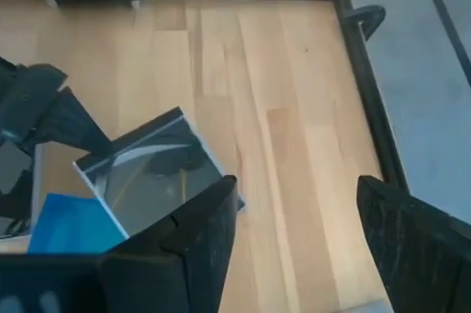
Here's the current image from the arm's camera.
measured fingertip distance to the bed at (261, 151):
No bed in view
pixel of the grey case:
(152, 167)
